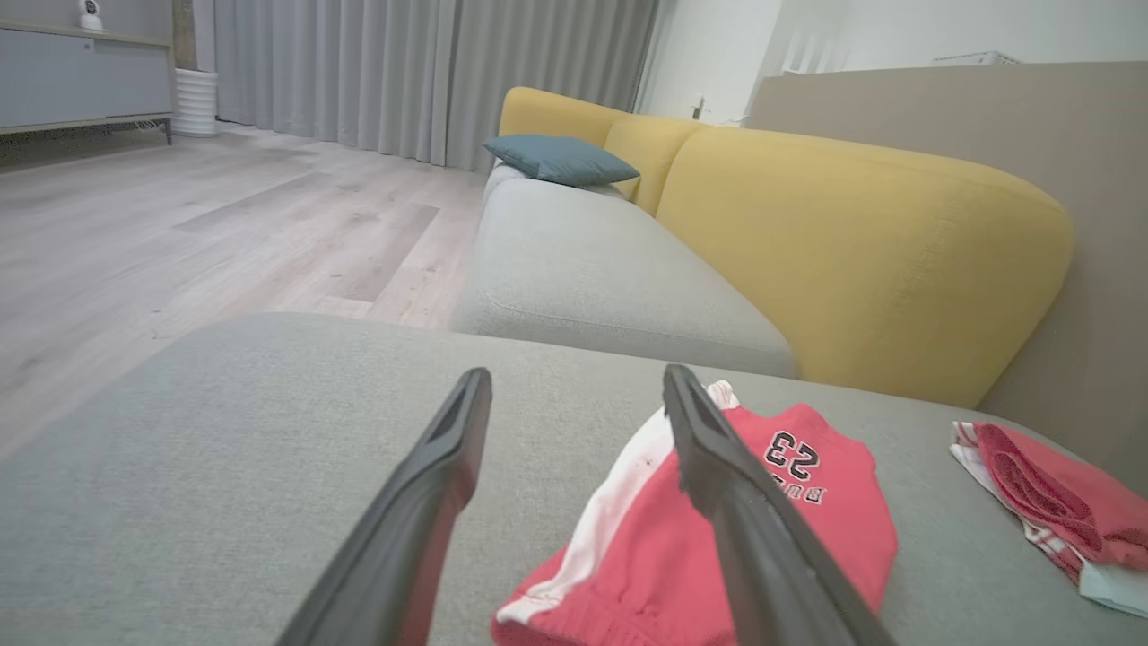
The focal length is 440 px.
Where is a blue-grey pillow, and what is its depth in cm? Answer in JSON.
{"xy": [560, 160], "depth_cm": 161.3}
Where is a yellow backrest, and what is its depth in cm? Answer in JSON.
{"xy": [894, 249], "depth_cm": 63.2}
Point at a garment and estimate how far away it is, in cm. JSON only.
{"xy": [628, 590], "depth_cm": 16.2}
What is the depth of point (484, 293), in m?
0.656
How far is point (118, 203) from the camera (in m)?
1.427
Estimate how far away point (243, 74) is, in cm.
302.1
